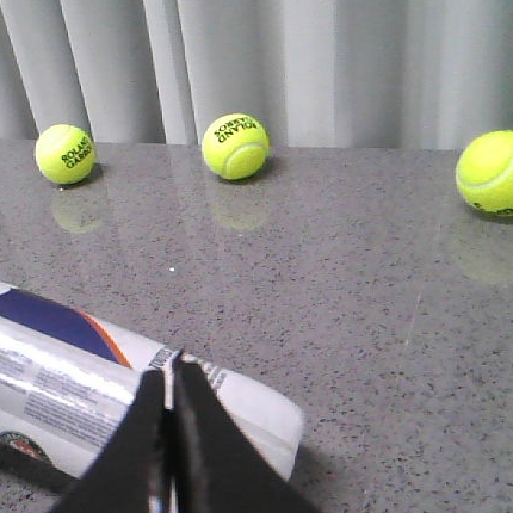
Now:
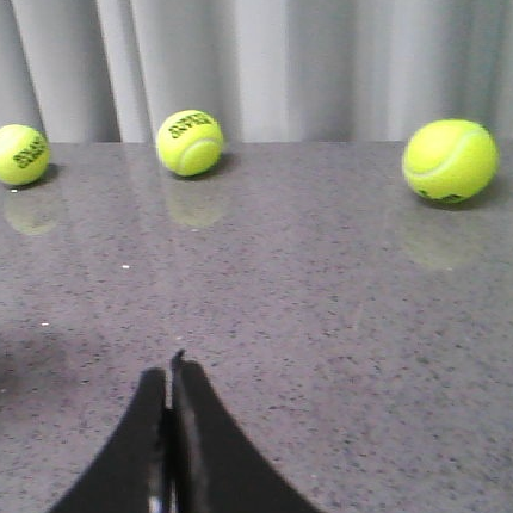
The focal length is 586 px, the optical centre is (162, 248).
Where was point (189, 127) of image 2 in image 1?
[234, 131]
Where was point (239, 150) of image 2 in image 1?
[285, 155]
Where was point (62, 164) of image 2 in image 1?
[108, 164]
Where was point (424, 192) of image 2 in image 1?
[477, 204]
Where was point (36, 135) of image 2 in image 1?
[83, 135]
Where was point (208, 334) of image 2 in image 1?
[256, 343]
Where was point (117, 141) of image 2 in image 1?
[162, 142]
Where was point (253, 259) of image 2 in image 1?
[301, 267]
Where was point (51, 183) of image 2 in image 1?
[98, 182]
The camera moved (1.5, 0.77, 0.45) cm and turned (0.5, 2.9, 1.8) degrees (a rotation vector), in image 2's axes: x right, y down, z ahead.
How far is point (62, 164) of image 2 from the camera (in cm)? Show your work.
Same point in image 1: (108, 164)
Lens distortion: small
With the camera's turn undone = (108, 164) rotated by (-0.5, -2.9, -1.8) degrees = (75, 171)
Shift in x = 75 - 62 = 13 px
Pixels from centre = 75 - 162 = -87 px
Depth = (focal length * move right - pixels from centre * move ahead) / shift = (586 * 1.5 - (-87) * 0.45) / 13 = (879 - (-39.15)) / 13 = 918.15 / 13 = 70.6 cm
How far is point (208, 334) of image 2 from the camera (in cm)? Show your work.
Same point in image 1: (256, 343)
Lens distortion: small
With the camera's turn undone = (256, 343) rotated by (-0.5, -2.9, -1.8) degrees = (229, 345)
Shift in x = 229 - 208 = 21 px
Pixels from centre = 229 - 162 = 67 px
Depth = (focal length * move right - pixels from centre * move ahead) / shift = (586 * 1.5 - 67 * 0.45) / 21 = (879 - 30.15) / 21 = 848.85 / 21 = 40.4 cm
